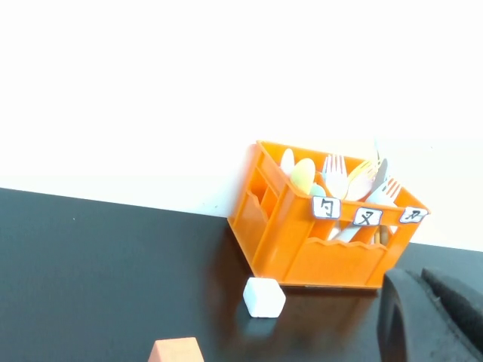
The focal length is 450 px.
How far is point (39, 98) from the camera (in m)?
0.529
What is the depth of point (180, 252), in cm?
57.1
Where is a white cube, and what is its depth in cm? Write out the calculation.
Position in the image: (264, 297)
Edges: (243, 296), (285, 298)
Apparent size = sqrt((285 - 243)^2 + (298 - 296)^2) = 42 px
Actual size: about 4.9 cm
Depth = focal length * actual size / apparent size = 450 * 4.9 / 42 = 52.5 cm
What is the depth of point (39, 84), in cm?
52.3
